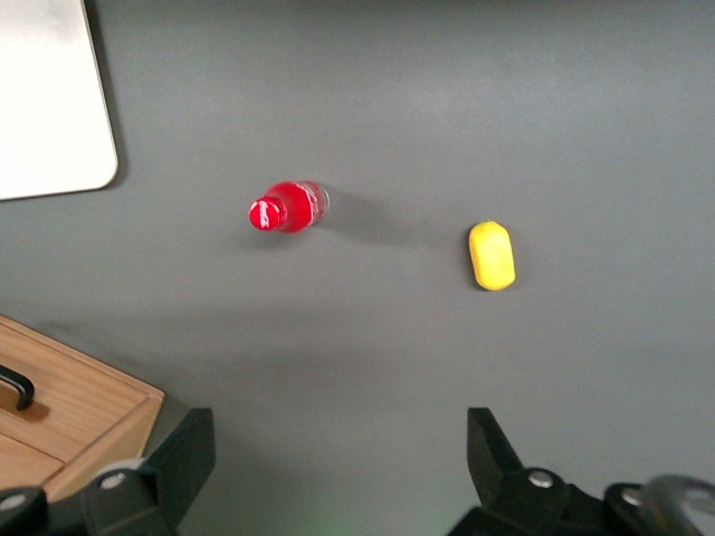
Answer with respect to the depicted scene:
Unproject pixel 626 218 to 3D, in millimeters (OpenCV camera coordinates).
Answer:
(313, -59, 508)

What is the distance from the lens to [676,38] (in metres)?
0.47

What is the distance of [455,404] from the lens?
1.868 ft

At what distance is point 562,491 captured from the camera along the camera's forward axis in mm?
90

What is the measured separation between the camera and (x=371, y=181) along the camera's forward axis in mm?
519

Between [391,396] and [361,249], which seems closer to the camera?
[361,249]

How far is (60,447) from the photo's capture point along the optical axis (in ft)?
1.44

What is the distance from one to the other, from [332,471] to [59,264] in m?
0.46

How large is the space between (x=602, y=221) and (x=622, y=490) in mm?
491

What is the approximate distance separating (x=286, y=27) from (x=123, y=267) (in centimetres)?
36.4

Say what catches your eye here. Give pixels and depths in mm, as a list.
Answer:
- tray (50, 95): 522 mm

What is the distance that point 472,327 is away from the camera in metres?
0.55

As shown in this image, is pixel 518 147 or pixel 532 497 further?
pixel 518 147

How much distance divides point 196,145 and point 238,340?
0.829 ft

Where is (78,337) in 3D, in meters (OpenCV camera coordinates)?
(-0.390, 0.096, 0.585)

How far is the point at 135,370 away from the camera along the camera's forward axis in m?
0.59

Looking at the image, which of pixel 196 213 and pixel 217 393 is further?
pixel 217 393

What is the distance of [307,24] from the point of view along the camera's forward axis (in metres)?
0.49
